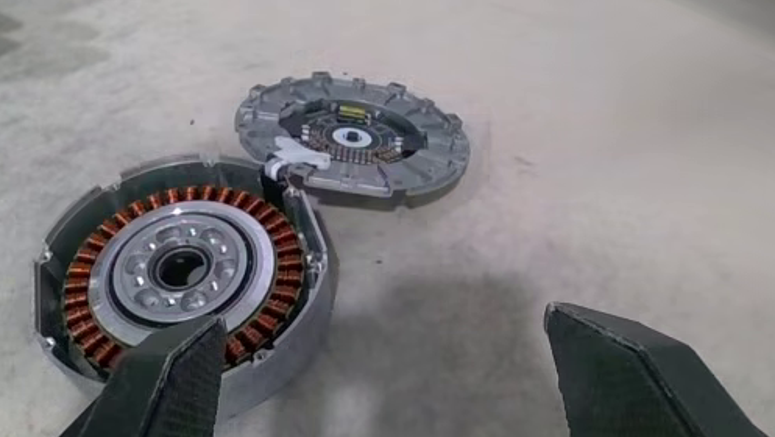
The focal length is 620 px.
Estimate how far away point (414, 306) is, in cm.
21.0
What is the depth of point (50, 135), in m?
0.266
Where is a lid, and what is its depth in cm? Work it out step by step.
Location: (390, 142)
Opposite edges: (236, 117), (468, 152)
Apparent span = sqrt((468 - 236)^2 + (152 - 117)^2) = 235 px
Actual span: about 9.4 cm
Depth = focal length * actual span / apparent span = 620 * 9.4 / 235 = 24.8 cm
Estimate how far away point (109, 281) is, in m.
0.192
